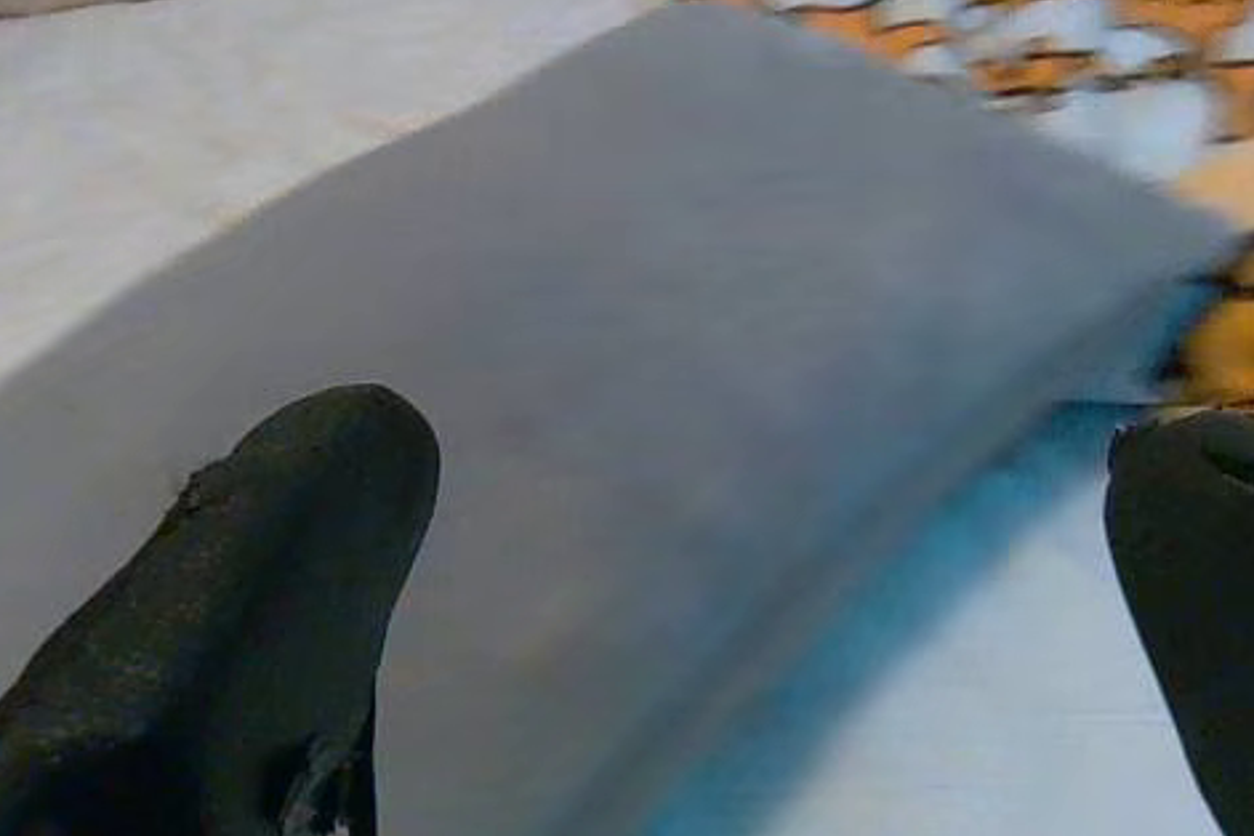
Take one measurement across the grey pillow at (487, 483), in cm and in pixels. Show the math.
True size: about 19.0 cm
Opposite edges: (235, 229), (719, 716)
Apparent size = sqrt((719 - 235)^2 + (716 - 229)^2) = 687 px
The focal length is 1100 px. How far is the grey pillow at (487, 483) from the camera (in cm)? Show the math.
Depth = focal length * true size / apparent size = 1100 * 19.0 / 687 = 30.4 cm
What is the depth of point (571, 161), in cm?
30.9
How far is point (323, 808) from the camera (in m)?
0.078
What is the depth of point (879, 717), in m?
0.325
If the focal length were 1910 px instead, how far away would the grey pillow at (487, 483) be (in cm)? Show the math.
Depth = focal length * true size / apparent size = 1910 * 19.0 / 687 = 52.8 cm
